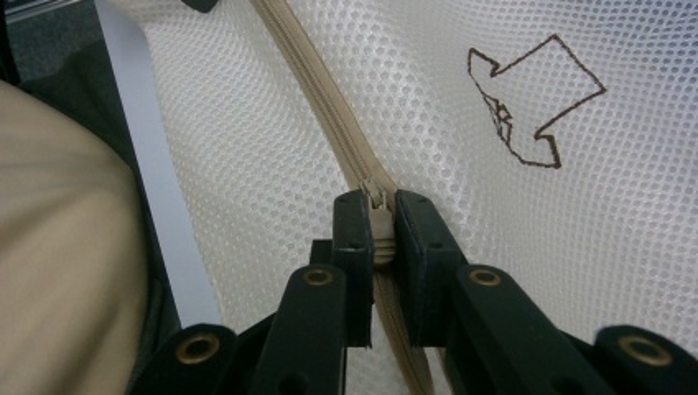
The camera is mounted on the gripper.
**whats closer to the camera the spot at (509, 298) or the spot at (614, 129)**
The spot at (509, 298).

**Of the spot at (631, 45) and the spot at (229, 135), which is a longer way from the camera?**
The spot at (631, 45).

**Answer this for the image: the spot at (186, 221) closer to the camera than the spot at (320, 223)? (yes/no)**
No.

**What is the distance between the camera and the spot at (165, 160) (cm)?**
16 cm.

